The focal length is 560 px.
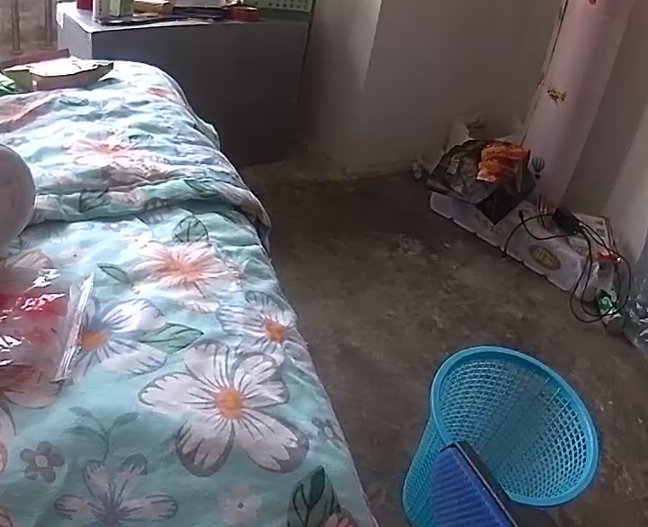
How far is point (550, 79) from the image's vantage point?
1356 millimetres

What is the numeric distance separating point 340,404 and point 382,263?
0.437 m

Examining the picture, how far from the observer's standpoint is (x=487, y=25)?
151.2 cm

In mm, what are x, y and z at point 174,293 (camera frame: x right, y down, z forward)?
(-82, 16, 297)

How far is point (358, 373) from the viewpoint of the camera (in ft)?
3.199

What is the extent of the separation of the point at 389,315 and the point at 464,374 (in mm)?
369

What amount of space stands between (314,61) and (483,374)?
108.0 cm

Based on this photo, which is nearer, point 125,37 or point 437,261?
point 125,37

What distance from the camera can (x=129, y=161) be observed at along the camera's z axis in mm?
390

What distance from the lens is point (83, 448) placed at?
8.07 inches

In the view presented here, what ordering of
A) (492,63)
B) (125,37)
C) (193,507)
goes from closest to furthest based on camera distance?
1. (193,507)
2. (125,37)
3. (492,63)

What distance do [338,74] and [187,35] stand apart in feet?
1.487

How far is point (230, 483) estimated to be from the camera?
21.8cm

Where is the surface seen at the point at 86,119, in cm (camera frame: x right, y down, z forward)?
(-20.2, -12.9, 44.1)

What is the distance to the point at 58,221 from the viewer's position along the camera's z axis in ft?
1.111

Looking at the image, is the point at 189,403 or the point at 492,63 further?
the point at 492,63

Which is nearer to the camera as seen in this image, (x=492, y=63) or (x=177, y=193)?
(x=177, y=193)

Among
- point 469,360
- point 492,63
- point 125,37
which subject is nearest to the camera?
point 469,360

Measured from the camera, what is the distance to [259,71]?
1345mm

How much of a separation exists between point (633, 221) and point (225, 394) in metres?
1.548

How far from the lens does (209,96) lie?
1294 mm

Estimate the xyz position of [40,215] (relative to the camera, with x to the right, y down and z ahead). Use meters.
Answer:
(-0.183, -0.034, 0.328)

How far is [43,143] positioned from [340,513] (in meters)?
0.348
